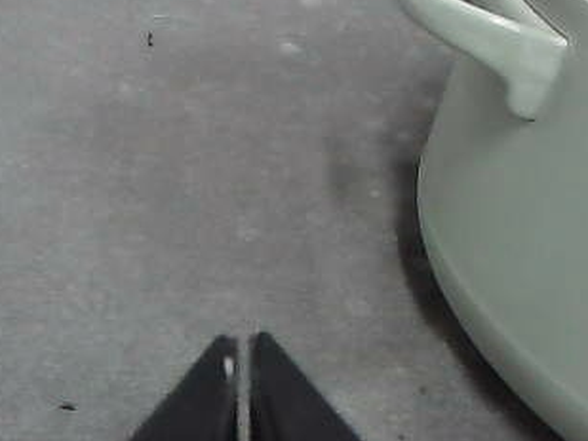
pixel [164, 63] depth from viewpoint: 44.3 centimetres
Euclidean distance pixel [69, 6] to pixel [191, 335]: 26.3 centimetres
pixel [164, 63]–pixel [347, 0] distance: 16.3 centimetres
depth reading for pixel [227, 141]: 39.4 centimetres
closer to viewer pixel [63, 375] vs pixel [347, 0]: pixel [63, 375]
